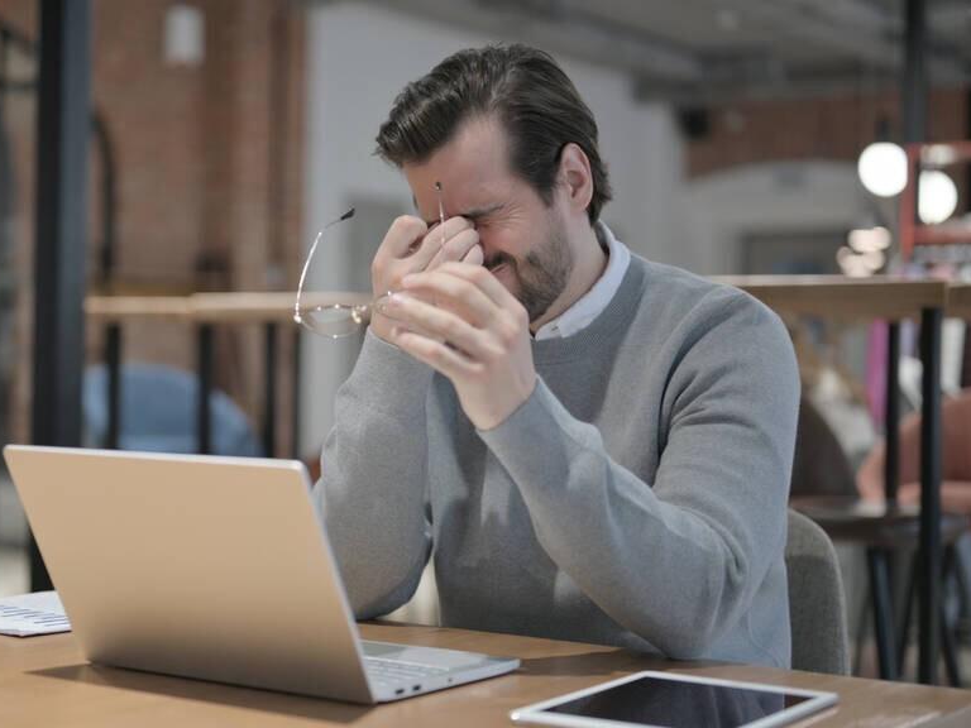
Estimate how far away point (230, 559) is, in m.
1.100
